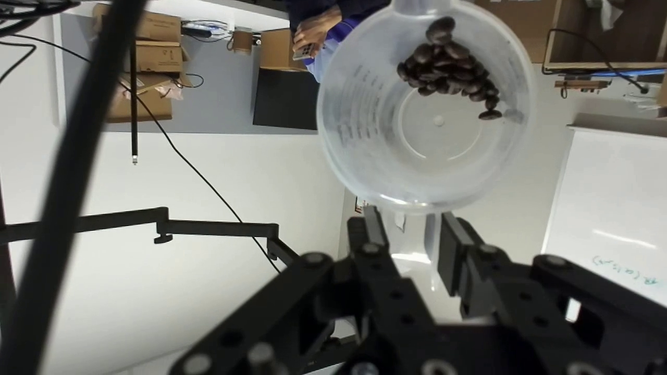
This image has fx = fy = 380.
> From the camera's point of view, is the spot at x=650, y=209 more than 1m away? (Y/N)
Y.
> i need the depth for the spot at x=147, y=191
2.05m.
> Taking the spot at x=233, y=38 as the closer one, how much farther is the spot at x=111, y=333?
0.37m.
